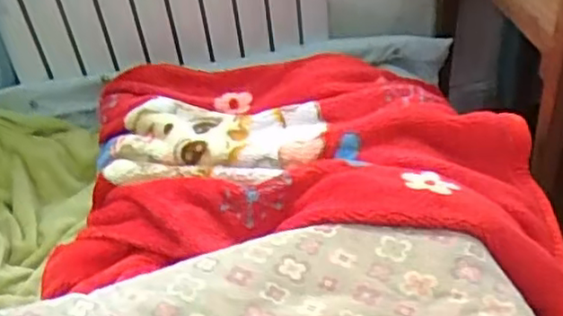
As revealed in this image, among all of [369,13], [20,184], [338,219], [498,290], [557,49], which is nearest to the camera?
[498,290]

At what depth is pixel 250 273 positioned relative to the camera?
0.92 metres

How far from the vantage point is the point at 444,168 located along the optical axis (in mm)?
1096

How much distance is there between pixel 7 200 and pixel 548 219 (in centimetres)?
100.5

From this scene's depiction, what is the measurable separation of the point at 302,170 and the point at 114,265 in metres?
0.33

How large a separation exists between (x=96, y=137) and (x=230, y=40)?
33.5cm

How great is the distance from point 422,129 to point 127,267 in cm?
53.8

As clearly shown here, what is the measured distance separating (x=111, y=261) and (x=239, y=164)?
256 millimetres

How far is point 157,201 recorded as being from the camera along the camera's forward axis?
1.07 m

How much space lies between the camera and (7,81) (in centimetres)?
132.6

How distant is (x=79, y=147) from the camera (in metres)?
1.34

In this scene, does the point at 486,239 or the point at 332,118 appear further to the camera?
the point at 332,118

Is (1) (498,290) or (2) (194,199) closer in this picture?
(1) (498,290)

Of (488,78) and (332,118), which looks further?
(488,78)

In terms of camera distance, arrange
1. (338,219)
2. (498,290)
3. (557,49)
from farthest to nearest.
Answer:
(557,49), (338,219), (498,290)

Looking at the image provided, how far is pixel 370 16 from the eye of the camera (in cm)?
153.4

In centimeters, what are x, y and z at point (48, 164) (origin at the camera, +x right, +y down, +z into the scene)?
(-45.5, 1.4, 132.9)

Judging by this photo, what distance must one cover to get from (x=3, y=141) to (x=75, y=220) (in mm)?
231

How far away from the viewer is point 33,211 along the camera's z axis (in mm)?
1313

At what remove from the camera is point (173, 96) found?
1.26m

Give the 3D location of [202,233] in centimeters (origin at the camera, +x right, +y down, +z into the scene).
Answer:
(-12.6, 12.1, 106.7)

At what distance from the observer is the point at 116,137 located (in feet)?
3.99

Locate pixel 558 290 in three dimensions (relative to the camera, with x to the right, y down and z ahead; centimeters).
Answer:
(42.8, 20.4, 101.5)
